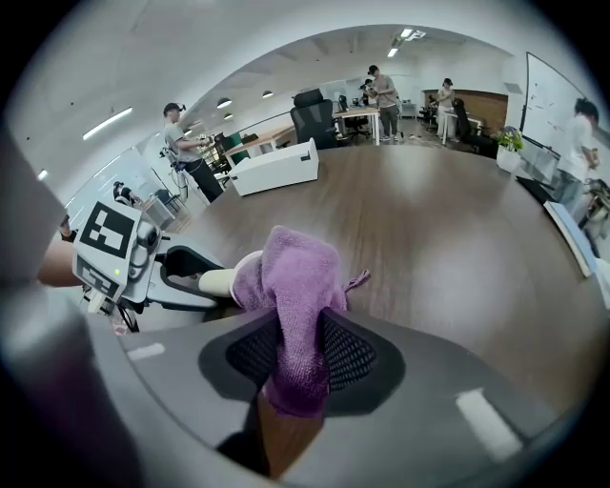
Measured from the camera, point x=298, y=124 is 145cm away.
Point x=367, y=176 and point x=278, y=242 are 31cm apart.
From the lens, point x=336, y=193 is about 30cm away.
